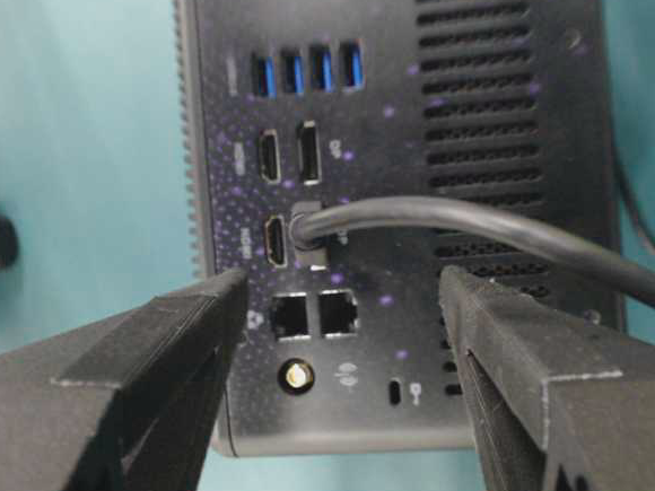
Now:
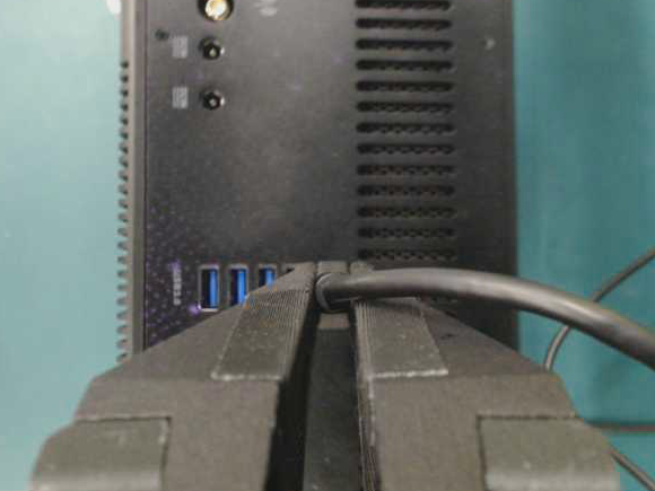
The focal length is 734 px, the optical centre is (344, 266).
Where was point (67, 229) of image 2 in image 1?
[173, 107]
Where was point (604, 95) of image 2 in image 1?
out of view
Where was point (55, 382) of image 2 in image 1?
[177, 255]
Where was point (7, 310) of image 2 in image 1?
[128, 191]
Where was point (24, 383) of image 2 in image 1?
[150, 258]
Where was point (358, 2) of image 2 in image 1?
out of view
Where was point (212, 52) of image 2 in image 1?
out of view
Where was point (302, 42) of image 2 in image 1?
out of view
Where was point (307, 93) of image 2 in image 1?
out of view
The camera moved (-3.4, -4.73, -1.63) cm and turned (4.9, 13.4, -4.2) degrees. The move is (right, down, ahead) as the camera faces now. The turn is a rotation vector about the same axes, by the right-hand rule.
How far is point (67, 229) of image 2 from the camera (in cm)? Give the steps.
Same point in image 1: (173, 107)
Lens distortion: small
With the camera's turn undone = (173, 107) rotated by (-4.9, -13.4, 4.2) degrees = (-6, 142)
Parallax in y = 142 - 229 = -87 px
Pixels from centre = 142 - 266 = -124 px
Depth = (focal length * move down - pixels from centre * move ahead) / parallax = (734 * (-4.73) - (-124) * (-1.63)) / (-87) = (-3471.82 - 202.12) / (-87) = -3673.94 / (-87) = 42.2 cm
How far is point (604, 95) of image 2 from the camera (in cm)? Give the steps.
Same point in image 1: out of view, so can't triangulate
Depth by eye ≈ 42.6 cm
